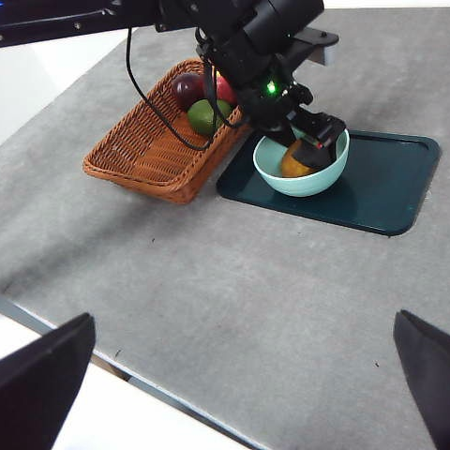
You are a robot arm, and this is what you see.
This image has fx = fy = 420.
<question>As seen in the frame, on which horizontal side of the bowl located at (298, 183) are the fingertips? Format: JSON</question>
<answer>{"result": "left"}</answer>
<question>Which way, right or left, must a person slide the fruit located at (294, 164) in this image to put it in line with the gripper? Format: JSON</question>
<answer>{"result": "left"}</answer>
